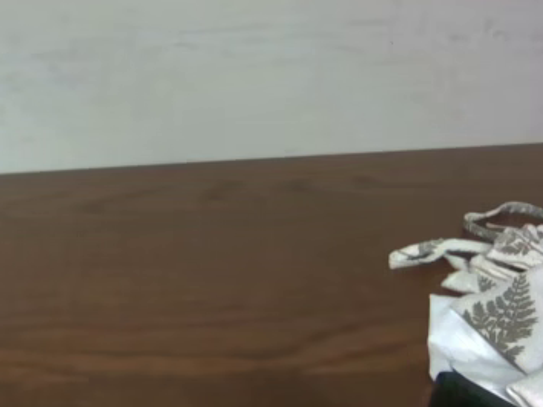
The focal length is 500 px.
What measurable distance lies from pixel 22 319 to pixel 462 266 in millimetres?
345

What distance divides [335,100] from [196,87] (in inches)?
6.40

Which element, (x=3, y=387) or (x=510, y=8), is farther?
(x=510, y=8)

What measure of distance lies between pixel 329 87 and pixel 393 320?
31.5 cm

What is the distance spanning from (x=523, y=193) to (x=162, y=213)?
362 millimetres

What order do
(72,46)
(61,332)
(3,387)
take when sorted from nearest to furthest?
(3,387), (61,332), (72,46)

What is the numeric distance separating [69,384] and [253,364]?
0.396ft

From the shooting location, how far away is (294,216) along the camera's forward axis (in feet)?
1.637

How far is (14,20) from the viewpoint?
51.3cm

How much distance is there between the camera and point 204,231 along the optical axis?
0.472 meters

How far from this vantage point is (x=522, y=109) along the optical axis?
2.108ft

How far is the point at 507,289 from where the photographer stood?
36.4cm

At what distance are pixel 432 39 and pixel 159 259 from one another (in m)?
0.389

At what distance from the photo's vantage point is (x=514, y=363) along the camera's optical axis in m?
0.315

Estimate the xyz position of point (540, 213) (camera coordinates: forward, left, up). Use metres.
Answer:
(0.497, -0.239, -0.010)

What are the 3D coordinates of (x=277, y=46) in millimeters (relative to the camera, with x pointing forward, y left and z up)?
(570, -4, 173)

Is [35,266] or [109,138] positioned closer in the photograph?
[35,266]

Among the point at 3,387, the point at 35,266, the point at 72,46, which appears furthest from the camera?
the point at 72,46

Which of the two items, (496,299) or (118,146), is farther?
(118,146)

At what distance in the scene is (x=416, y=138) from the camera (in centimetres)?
64.1

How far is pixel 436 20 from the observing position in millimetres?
582

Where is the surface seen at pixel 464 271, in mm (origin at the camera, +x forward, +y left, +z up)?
(408, -144, -53)

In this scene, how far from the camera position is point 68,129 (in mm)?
575
